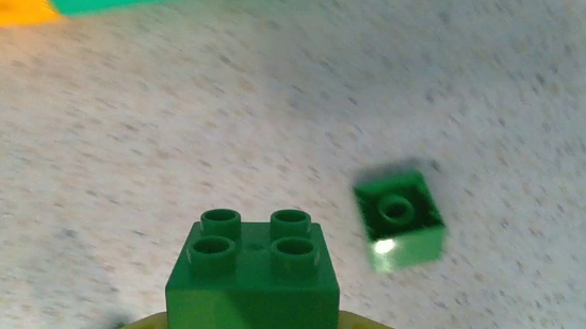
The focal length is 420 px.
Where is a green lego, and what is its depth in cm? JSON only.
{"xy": [251, 289], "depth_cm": 7.5}
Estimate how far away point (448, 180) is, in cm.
19.5
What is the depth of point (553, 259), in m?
0.193
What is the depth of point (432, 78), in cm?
19.2
